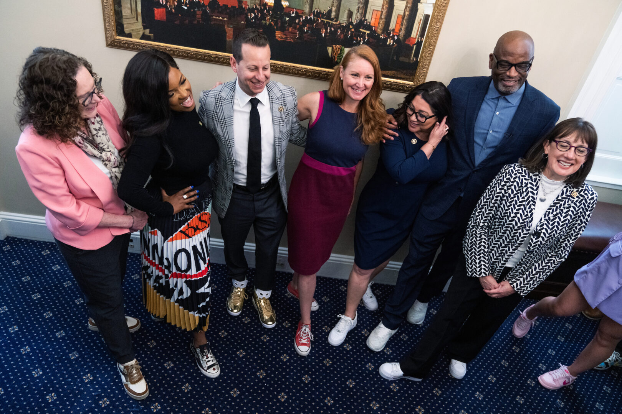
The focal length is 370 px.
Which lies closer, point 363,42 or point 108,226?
point 108,226

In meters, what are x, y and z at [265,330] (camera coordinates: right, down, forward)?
(-0.30, 0.80, 2.38)

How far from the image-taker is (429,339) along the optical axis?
206 centimetres

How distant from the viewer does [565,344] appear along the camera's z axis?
2.58 m

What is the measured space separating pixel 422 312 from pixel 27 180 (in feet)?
7.75

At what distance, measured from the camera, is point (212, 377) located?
2.06 m

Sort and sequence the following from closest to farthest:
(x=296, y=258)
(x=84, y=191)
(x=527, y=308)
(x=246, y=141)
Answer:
(x=84, y=191) → (x=246, y=141) → (x=296, y=258) → (x=527, y=308)

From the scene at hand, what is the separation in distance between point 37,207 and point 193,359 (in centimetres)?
163

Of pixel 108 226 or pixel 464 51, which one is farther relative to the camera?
pixel 464 51

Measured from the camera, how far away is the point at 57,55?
1.30m

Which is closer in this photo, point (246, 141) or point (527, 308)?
point (246, 141)

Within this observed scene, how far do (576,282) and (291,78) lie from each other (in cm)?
192

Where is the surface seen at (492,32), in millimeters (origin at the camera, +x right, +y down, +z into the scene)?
(992, -956, 2020)

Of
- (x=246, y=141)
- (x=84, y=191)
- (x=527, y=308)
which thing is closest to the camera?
(x=84, y=191)

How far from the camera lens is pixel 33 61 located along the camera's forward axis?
1.28m

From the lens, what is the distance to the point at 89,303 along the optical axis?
1745 mm

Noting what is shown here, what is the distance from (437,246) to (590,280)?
29.8 inches

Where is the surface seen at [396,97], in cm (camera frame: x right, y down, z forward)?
(51, -66, 222)

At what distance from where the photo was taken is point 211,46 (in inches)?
79.5

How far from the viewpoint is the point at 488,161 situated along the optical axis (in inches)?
75.3

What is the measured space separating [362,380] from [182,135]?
1.70m

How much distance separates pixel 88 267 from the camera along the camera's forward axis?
5.32 ft

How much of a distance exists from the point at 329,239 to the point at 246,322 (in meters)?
0.81
